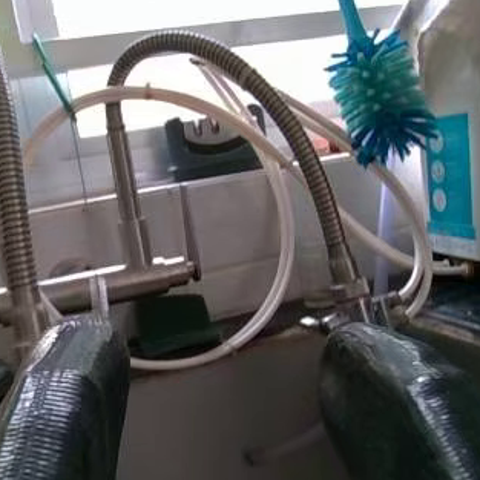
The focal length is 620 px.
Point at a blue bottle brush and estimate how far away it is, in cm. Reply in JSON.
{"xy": [374, 86], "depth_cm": 41.4}
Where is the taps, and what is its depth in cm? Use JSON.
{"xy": [78, 284], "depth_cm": 47.1}
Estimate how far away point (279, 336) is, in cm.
52.3
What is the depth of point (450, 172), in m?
0.523
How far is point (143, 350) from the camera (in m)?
0.515
